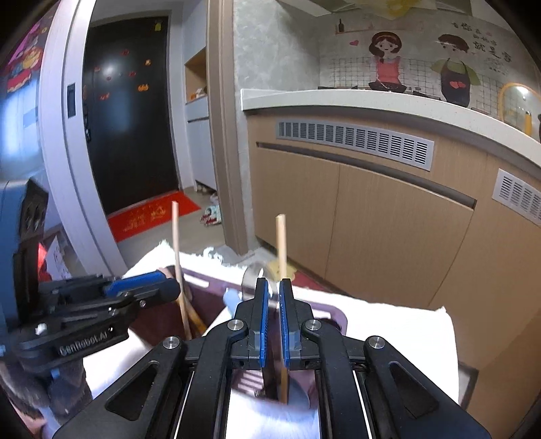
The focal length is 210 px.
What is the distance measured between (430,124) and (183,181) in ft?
7.525

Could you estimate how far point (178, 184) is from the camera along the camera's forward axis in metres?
2.207

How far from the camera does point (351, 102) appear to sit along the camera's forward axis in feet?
1.575

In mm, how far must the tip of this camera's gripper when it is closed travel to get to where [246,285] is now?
26

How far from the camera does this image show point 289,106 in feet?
2.143

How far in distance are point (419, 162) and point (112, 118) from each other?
2413 millimetres

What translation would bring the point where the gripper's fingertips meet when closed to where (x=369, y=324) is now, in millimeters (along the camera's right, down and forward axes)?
(136, 97, 116)

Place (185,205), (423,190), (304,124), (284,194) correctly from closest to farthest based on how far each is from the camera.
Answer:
1. (423,190)
2. (304,124)
3. (284,194)
4. (185,205)

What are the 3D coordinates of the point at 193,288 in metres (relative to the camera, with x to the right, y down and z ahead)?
(-0.079, 0.060, 0.194)

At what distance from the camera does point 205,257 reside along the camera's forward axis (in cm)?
38.7

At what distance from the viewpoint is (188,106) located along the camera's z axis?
167.6cm

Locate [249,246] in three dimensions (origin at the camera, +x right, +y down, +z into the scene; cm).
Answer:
(-13.2, 10.3, 122.9)

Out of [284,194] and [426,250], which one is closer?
[426,250]

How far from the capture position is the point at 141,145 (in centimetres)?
175.2

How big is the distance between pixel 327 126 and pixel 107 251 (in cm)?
103.1

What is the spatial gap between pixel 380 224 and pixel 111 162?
234.1 cm

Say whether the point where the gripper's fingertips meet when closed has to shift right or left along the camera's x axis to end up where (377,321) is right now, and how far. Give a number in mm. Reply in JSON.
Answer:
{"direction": "right", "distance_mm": 150}

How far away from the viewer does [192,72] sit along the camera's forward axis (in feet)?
5.169

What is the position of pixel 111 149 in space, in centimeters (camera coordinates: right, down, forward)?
(-163.5, -81.0, 155.4)

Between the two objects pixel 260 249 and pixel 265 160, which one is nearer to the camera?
pixel 265 160

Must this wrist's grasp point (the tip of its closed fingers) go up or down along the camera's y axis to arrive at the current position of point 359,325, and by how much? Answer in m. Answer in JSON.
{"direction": "down", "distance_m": 0.097}

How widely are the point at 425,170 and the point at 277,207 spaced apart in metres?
0.672

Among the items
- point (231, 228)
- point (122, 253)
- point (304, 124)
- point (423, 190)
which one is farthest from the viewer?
point (122, 253)

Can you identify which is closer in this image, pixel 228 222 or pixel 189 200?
pixel 228 222

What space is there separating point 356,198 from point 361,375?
25.04 inches

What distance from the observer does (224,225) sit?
120.6 centimetres

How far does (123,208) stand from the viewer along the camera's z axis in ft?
6.166
